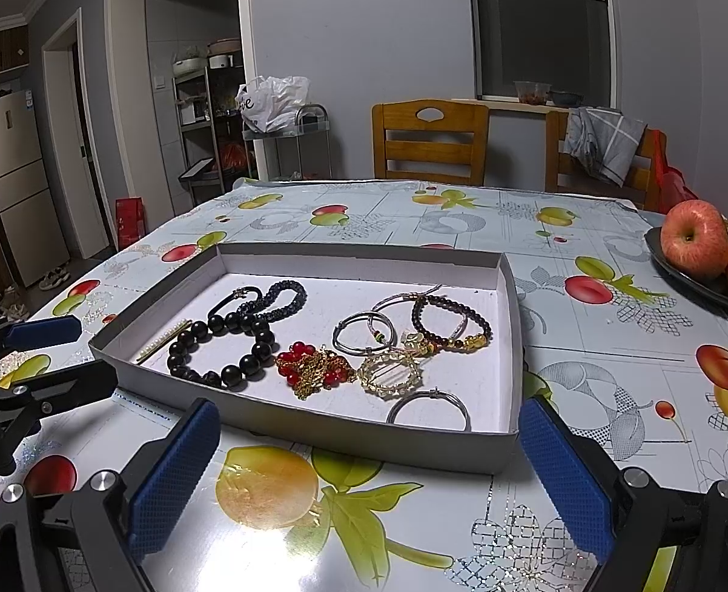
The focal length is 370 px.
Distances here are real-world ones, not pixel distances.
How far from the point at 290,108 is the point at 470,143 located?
0.643m

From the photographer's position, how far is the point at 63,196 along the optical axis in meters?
2.417

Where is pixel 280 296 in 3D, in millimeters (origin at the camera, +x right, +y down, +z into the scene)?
(-77, 0, 341)

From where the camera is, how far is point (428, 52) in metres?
1.126

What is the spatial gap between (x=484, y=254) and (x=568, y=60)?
1.280 metres

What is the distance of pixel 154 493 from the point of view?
0.206 feet

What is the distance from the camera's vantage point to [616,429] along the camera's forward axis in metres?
0.178

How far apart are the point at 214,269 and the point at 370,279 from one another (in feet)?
0.560

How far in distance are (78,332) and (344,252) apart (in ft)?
0.786

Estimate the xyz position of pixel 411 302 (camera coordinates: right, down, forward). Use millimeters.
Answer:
(40, 5, 314)

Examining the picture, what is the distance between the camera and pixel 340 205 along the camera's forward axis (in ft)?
1.890

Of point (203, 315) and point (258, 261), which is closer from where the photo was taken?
point (203, 315)

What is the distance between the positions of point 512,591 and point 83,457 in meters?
0.260

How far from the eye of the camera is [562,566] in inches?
4.59

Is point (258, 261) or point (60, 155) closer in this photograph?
point (258, 261)

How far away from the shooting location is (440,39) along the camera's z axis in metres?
1.086

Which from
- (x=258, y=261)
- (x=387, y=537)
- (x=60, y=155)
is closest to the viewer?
(x=387, y=537)

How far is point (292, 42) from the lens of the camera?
1.257 meters

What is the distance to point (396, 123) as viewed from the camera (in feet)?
4.010

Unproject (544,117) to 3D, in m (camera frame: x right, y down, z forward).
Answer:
(0.638, -0.634, 1.103)

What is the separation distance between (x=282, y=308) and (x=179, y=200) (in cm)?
263.4

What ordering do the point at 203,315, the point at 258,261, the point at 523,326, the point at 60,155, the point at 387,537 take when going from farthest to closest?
the point at 60,155
the point at 258,261
the point at 203,315
the point at 523,326
the point at 387,537

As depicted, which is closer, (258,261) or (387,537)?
(387,537)
